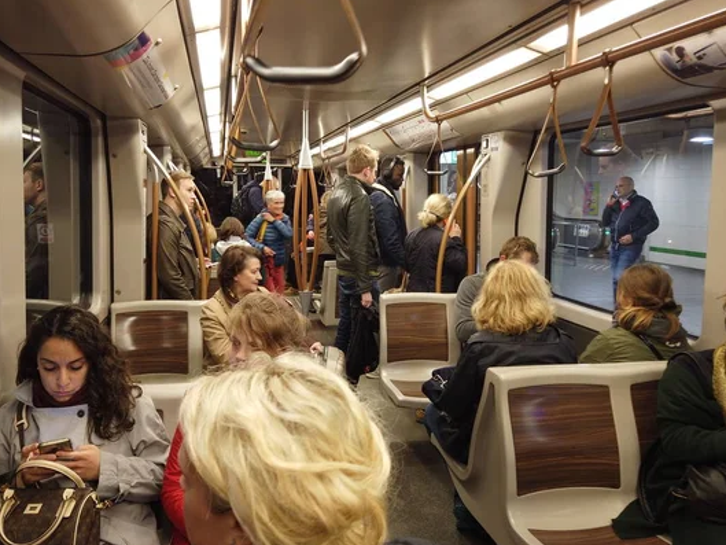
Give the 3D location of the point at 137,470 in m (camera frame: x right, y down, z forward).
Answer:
(-0.66, 0.58, 1.79)

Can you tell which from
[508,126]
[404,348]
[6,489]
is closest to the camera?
[6,489]

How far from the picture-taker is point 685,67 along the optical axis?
264 cm

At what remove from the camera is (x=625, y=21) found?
8.49 ft

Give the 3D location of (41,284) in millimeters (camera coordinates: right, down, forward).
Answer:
(-1713, 66, 3220)

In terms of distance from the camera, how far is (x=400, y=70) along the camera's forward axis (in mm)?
3562

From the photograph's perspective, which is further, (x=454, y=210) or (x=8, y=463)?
(x=454, y=210)

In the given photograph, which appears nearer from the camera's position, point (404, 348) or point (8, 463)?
point (8, 463)

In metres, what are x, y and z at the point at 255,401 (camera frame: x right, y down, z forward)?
(-0.15, 0.18, 0.86)

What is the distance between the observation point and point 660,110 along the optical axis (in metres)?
3.56

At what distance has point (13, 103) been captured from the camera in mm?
2242

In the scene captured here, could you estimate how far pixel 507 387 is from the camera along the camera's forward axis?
2.13m

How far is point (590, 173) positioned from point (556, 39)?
1889mm

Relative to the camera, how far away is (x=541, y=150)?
188 inches

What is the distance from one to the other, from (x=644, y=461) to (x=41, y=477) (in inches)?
78.2

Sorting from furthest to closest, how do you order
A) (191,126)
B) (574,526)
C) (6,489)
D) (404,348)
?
(191,126)
(404,348)
(574,526)
(6,489)

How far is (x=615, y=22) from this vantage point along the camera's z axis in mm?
2622

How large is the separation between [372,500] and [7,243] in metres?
1.93

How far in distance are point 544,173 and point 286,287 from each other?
5.65 meters

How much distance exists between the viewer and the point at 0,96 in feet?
6.98

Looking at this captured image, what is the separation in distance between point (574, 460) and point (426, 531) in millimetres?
994

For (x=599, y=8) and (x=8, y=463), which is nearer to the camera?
(x=8, y=463)

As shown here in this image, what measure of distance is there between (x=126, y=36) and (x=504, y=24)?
150 cm
